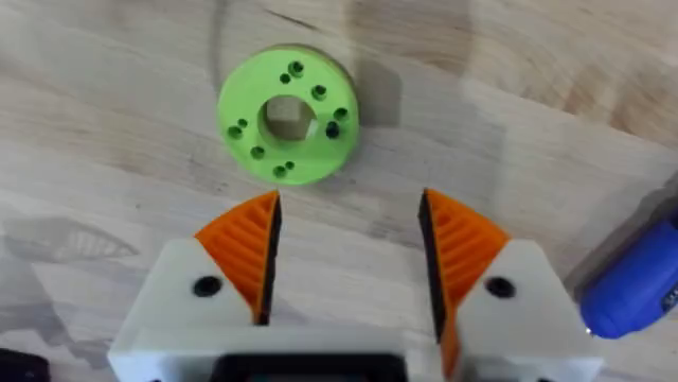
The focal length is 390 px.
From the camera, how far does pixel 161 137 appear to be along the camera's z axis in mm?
270

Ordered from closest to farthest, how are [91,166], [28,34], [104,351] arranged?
[28,34] → [91,166] → [104,351]

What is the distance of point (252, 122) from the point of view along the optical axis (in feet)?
0.79

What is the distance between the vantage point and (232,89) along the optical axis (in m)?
0.23

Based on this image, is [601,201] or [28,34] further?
[601,201]

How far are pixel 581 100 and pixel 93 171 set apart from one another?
0.34m

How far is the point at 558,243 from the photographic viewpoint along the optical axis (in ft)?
1.01

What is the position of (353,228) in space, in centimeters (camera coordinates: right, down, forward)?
(0.8, 3.4, 30.4)

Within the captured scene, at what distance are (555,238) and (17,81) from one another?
0.40 metres

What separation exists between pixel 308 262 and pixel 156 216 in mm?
125

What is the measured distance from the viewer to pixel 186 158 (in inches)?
10.93

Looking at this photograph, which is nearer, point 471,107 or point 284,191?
point 471,107

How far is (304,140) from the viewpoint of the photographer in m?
0.26

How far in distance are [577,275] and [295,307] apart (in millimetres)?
242

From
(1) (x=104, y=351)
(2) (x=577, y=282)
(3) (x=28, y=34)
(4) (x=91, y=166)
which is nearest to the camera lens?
(3) (x=28, y=34)

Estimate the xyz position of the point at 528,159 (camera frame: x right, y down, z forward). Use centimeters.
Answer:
(13.0, -1.8, 27.3)

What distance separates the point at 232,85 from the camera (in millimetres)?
232

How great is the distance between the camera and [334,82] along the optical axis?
0.754 feet

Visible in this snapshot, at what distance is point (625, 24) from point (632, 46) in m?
0.01

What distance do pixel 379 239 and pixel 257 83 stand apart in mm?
152

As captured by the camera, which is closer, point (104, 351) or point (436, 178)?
point (436, 178)

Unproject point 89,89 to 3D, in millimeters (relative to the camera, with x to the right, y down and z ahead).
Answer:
(-167, -63, 255)

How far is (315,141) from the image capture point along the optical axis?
249 mm
